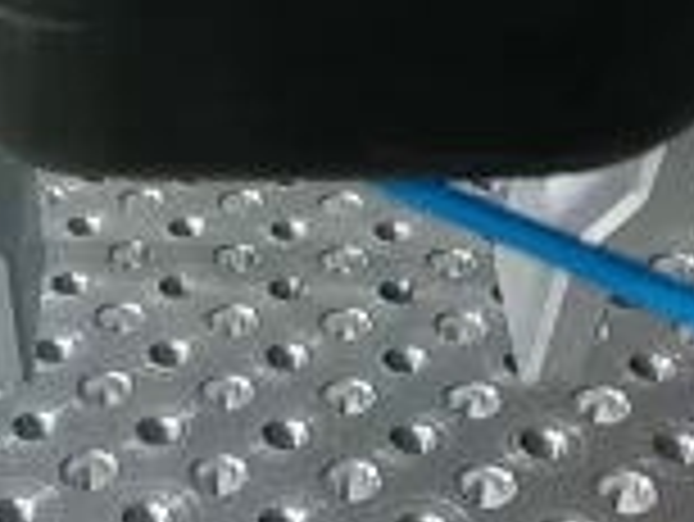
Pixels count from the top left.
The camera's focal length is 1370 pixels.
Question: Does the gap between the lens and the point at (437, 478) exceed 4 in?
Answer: yes

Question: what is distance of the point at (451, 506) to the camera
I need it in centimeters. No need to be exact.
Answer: 21 cm

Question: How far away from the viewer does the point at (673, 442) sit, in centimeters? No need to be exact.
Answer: 22 cm

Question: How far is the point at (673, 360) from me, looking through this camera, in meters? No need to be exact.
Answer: 0.24 m

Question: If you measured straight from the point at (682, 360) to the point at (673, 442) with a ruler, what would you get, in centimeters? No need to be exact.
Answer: 2 cm

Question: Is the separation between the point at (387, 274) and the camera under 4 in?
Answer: no

